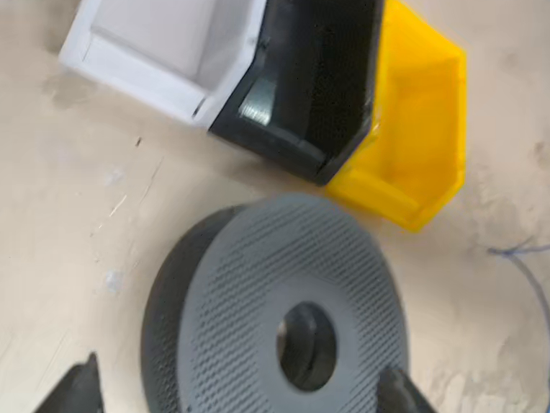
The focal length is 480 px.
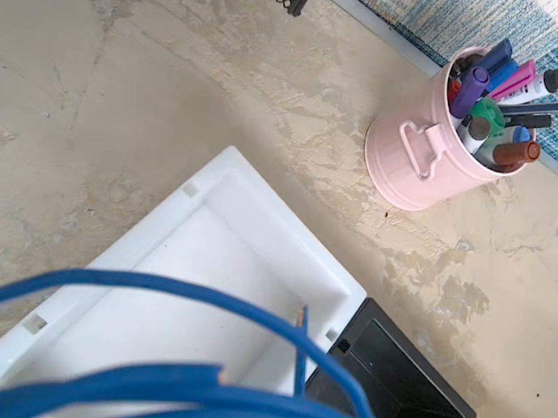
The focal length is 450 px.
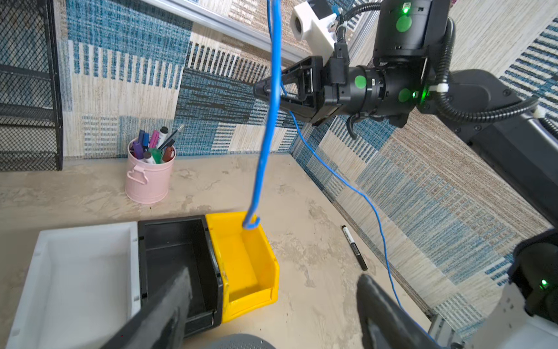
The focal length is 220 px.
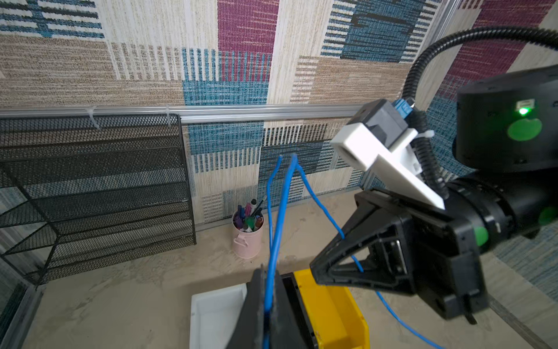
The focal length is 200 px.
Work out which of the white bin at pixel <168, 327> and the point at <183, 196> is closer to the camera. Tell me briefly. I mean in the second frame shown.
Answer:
The point at <183, 196> is nearer the lens.
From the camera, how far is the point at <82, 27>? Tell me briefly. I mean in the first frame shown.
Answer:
About 30.1 cm.
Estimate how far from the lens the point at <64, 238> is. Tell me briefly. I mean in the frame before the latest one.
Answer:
32.4 cm, roughly.
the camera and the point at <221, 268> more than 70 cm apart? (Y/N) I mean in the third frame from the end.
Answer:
N
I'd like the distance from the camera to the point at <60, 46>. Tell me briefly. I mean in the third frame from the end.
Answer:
Around 34.3 cm.
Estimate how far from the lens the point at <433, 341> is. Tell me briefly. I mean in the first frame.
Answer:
The point at <433, 341> sits about 53.8 cm away.
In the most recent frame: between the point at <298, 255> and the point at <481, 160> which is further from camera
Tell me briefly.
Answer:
It would be the point at <298, 255>.
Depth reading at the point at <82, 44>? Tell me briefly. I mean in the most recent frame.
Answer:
Around 34.5 cm.
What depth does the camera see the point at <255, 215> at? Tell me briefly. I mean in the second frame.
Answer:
Its depth is about 29.5 cm.
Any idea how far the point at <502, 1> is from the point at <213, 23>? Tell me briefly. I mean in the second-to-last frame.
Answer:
I get 68.8 cm.
